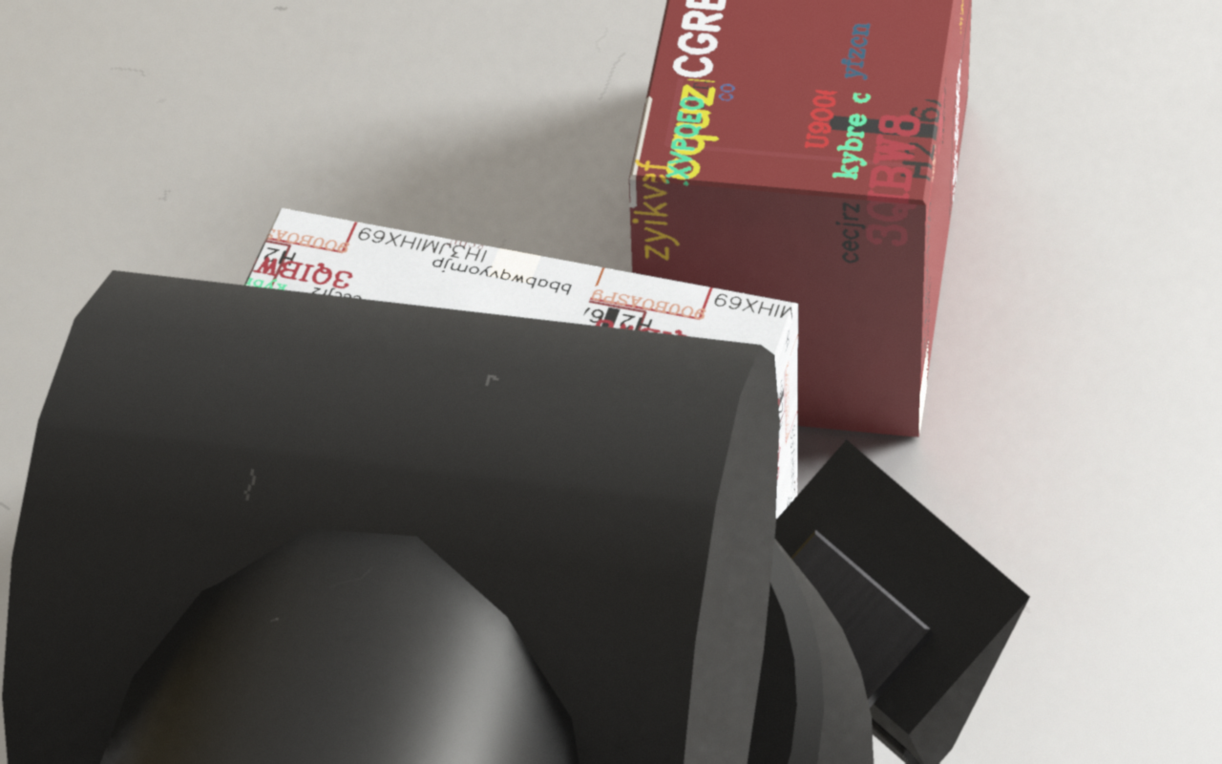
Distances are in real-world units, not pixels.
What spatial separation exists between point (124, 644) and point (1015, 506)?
579 mm

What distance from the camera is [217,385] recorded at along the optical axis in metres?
0.499

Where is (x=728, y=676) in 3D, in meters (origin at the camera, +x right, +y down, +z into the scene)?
(0.013, 0.033, 0.516)

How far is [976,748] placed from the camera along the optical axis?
39.58 inches

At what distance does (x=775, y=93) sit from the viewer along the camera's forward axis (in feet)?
3.396

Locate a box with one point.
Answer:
(811, 180)

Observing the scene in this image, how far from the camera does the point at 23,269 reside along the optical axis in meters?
1.113

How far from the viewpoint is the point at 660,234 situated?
103.0cm

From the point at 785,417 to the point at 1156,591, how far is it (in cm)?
9.7

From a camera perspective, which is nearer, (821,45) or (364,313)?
(364,313)

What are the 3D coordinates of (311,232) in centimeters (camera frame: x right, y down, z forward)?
(-6.6, -3.3, 101.2)

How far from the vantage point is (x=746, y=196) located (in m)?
1.017

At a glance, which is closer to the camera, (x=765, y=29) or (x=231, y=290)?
(x=231, y=290)

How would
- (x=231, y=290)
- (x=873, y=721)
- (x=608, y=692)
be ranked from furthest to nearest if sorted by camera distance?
1. (x=873, y=721)
2. (x=231, y=290)
3. (x=608, y=692)

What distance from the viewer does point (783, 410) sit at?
3.286 ft

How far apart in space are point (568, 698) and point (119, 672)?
49 mm

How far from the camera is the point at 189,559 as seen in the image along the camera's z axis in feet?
1.608

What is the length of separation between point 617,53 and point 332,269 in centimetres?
17.6
